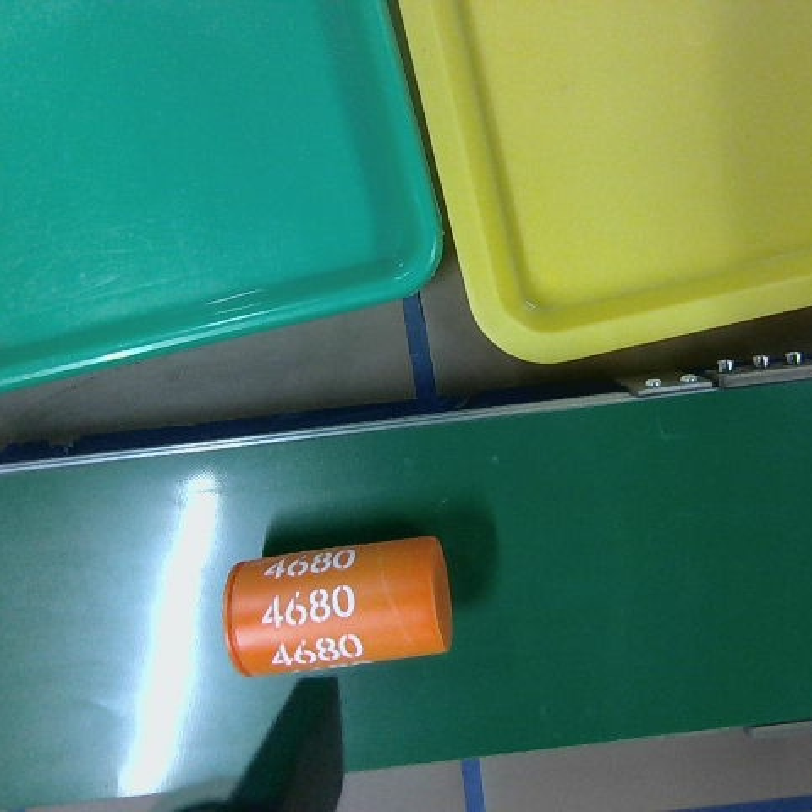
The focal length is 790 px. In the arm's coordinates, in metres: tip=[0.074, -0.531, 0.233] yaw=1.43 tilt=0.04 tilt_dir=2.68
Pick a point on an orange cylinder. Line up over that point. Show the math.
Orange cylinder: pixel (334, 608)
Going straight down, the gripper lands at: (540, 515)
Offset right in the picture ≈ -0.081 m
Offset up in the picture ≈ -0.029 m
Picture right, in the arm's axes = (cos(yaw), sin(yaw)) = (cos(1.43), sin(1.43)) = (0.140, 0.990)
Picture up, in the arm's axes = (-sin(yaw), cos(yaw)) = (-0.990, 0.140)
Move = offset right * picture right + offset up * picture up = -0.081 * (0.140, 0.990) + (-0.029) * (-0.990, 0.140) = (0.017, -0.084) m
Goal = tip + move = (0.074, -0.531) + (0.017, -0.084) = (0.091, -0.615) m
Distance to move = sqrt(0.017^2 + (-0.084)^2) = 0.086 m
Lined up already (within 0.02 m)? 0.086 >= 0.02, so no
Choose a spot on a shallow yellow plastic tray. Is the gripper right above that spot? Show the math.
Shallow yellow plastic tray: pixel (660, 170)
Going straight down, the gripper lands at: (540, 515)
Offset right in the picture ≈ 0.062 m
Offset up in the picture ≈ 0.153 m
Picture right, in the arm's axes = (cos(yaw), sin(yaw)) = (cos(1.43), sin(1.43)) = (0.140, 0.990)
Picture up, in the arm's axes = (-sin(yaw), cos(yaw)) = (-0.990, 0.140)
Move = offset right * picture right + offset up * picture up = 0.062 * (0.140, 0.990) + 0.153 * (-0.990, 0.140) = (-0.143, 0.083) m
Goal = tip + move = (0.074, -0.531) + (-0.143, 0.083) = (-0.069, -0.448) m
Distance to move = sqrt((-0.143)^2 + 0.083^2) = 0.165 m
Lined up (within 0.02 m)? 0.165 >= 0.02, so no
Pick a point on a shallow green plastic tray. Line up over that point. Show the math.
Shallow green plastic tray: pixel (198, 173)
Going straight down, the gripper lands at: (540, 515)
Offset right in the picture ≈ -0.156 m
Offset up in the picture ≈ 0.156 m
Picture right, in the arm's axes = (cos(yaw), sin(yaw)) = (cos(1.43), sin(1.43)) = (0.140, 0.990)
Picture up, in the arm's axes = (-sin(yaw), cos(yaw)) = (-0.990, 0.140)
Move = offset right * picture right + offset up * picture up = -0.156 * (0.140, 0.990) + 0.156 * (-0.990, 0.140) = (-0.176, -0.133) m
Goal = tip + move = (0.074, -0.531) + (-0.176, -0.133) = (-0.102, -0.664) m
Distance to move = sqrt((-0.176)^2 + (-0.133)^2) = 0.221 m
Lined up already (within 0.02 m)? 0.221 >= 0.02, so no
